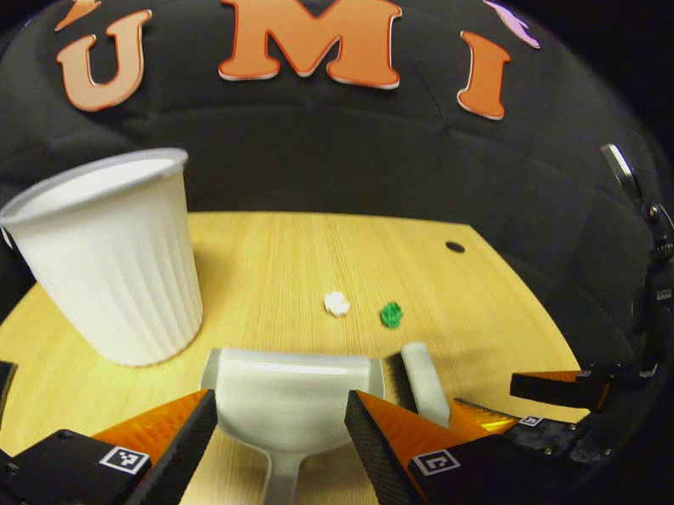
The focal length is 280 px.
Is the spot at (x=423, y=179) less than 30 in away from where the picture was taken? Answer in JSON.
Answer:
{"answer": true}
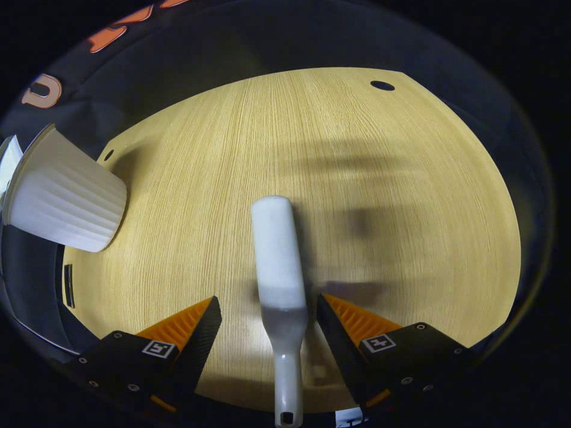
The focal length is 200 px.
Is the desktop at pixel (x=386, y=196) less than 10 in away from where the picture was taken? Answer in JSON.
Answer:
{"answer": true}
